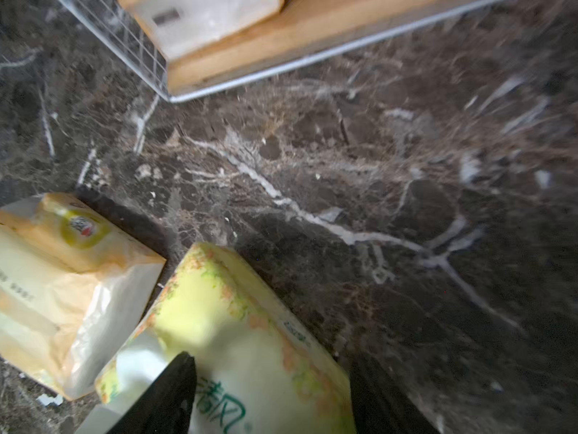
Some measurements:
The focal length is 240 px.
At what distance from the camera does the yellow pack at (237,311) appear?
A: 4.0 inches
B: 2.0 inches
A
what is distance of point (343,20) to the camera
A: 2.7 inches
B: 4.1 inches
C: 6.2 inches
C
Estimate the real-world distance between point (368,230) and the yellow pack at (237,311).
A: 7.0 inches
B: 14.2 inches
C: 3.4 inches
C
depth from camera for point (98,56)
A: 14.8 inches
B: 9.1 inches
B
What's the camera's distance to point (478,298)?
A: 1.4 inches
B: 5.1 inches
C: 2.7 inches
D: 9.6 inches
B
